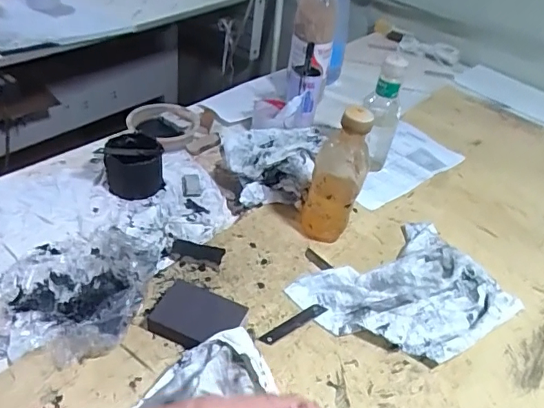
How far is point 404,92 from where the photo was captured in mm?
1159

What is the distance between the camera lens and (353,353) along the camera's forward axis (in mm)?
576

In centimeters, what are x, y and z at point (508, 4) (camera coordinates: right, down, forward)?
(70.3, -59.3, 142.6)

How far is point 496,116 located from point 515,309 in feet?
2.063

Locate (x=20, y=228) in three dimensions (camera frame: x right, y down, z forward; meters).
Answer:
(-0.361, 0.035, 0.688)

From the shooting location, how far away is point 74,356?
20.33 inches

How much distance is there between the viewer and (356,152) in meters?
0.629

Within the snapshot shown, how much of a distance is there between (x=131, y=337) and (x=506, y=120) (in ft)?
3.163

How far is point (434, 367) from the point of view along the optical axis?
0.577m

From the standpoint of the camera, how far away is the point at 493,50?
4.958 ft

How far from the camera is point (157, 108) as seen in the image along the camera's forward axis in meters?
0.939

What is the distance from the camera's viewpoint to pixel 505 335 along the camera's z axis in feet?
2.051

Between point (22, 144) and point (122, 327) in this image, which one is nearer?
point (122, 327)

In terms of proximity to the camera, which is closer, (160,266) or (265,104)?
(160,266)

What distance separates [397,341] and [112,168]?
48.8cm

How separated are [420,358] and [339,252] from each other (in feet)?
0.629

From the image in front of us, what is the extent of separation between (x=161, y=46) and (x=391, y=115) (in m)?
1.319

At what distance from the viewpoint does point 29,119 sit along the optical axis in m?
1.726

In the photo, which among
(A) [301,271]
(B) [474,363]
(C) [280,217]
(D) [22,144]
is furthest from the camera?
(D) [22,144]

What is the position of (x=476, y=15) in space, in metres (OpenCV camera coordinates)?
(0.627, -0.577, 1.472)

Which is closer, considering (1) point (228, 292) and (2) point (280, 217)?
(1) point (228, 292)

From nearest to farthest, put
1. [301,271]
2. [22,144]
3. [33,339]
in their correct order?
[33,339] < [301,271] < [22,144]

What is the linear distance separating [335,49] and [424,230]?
50.0 cm
